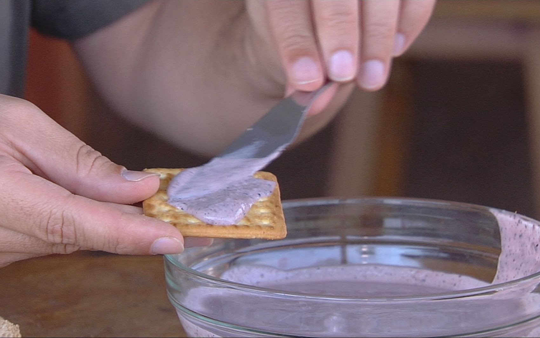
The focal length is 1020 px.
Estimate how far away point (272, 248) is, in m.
0.518
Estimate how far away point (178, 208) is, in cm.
44.8
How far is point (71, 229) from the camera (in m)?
0.420
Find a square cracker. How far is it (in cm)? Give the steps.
Location: (245, 228)
Endpoints: (142, 203), (284, 222)
Size in the image = sqrt((284 - 142)^2 + (222 - 203)^2) = 143 px
Actual size ≈ 6.2 cm
Distance from the camera = focal length * actual size / size in the image = 1020 * 6.2 / 143 = 44.2 cm
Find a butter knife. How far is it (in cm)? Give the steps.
Location: (273, 128)
Endpoints: (215, 157), (332, 82)
Size in the image = sqrt((332 - 215)^2 + (157 - 82)^2) = 139 px
Actual size ≈ 6.6 cm
Distance from the camera = focal length * actual size / size in the image = 1020 * 6.6 / 139 = 48.4 cm
